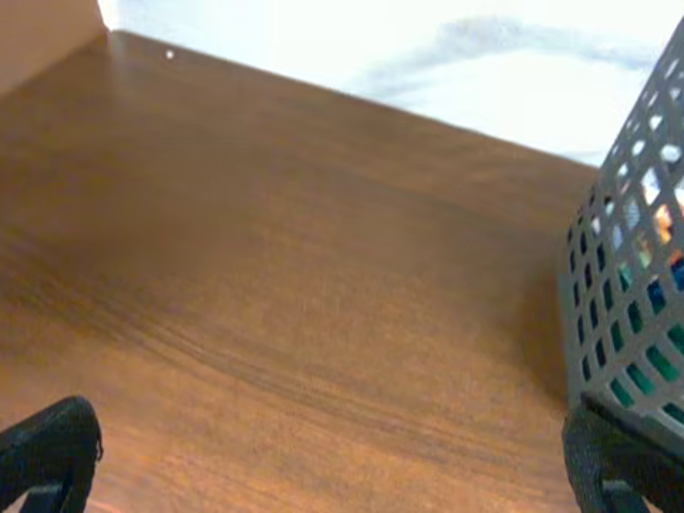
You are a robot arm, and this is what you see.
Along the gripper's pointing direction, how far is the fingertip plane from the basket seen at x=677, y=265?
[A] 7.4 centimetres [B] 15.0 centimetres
[B]
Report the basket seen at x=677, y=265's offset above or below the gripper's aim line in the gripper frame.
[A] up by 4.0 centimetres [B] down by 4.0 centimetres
[B]
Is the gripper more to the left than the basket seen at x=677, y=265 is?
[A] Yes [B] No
[A]
